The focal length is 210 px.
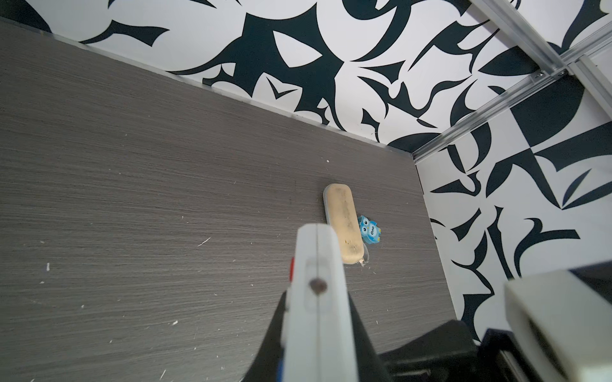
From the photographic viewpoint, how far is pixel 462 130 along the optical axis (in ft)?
2.373

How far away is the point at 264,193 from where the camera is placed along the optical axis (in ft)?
1.567

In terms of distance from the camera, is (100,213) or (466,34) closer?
(100,213)

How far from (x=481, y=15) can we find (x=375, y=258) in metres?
0.555

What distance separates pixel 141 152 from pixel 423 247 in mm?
747

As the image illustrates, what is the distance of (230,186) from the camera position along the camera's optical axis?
44.8cm

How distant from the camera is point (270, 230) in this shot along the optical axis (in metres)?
0.451

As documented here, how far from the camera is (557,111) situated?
540 millimetres

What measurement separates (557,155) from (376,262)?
50.8cm

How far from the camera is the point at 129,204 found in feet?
1.165

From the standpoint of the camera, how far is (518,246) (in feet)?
1.865

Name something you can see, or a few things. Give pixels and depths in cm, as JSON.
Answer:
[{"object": "beige case", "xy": [341, 218], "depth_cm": 49.7}]

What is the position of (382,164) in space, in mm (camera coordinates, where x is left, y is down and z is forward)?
(-234, -57, 723)

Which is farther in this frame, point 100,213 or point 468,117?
point 468,117

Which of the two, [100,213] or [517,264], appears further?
[517,264]

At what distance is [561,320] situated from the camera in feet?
0.220

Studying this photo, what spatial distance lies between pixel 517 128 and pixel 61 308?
1009 millimetres

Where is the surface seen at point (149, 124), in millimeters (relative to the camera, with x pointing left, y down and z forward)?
(323, -106, 418)
